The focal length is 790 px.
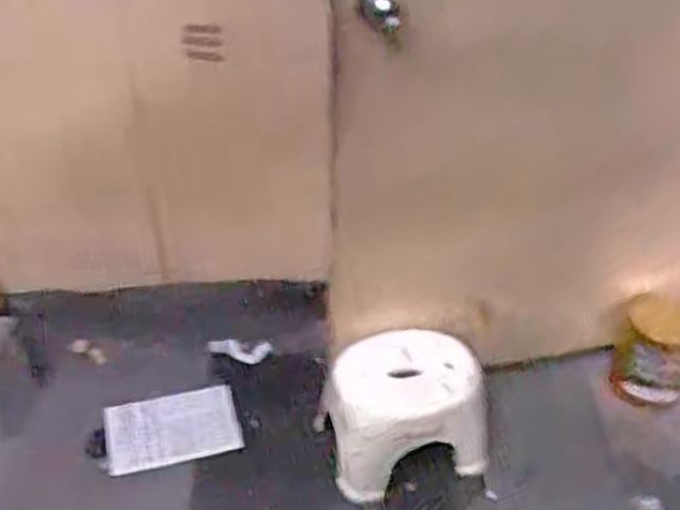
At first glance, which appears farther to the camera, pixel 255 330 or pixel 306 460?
pixel 255 330

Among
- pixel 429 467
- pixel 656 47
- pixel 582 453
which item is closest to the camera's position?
pixel 656 47

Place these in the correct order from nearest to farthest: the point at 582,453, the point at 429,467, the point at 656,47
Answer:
the point at 656,47 < the point at 429,467 < the point at 582,453

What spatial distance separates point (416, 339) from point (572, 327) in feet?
1.739

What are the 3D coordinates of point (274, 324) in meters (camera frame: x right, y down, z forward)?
(-0.158, 0.166, 1.878)

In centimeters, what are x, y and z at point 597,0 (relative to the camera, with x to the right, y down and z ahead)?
(39.7, -39.4, 124.7)

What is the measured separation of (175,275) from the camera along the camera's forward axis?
1.928 m

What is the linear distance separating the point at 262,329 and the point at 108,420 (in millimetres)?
425

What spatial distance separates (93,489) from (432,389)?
0.731 metres

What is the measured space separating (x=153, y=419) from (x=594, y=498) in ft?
3.171

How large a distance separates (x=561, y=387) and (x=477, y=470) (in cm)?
35.1

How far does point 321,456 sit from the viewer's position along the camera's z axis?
1.628m

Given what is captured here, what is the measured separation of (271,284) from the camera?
1861 mm

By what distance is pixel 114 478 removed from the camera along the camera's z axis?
1.641 metres

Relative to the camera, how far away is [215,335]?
75.05 inches

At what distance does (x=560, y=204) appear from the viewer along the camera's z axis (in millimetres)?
1735

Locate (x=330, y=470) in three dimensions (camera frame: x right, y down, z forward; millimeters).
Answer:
(-21, 446, 1622)

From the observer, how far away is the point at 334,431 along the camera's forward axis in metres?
1.585

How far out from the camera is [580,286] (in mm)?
1866

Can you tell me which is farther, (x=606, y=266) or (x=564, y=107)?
(x=606, y=266)

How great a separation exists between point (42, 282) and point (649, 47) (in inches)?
57.94

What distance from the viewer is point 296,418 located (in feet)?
5.990
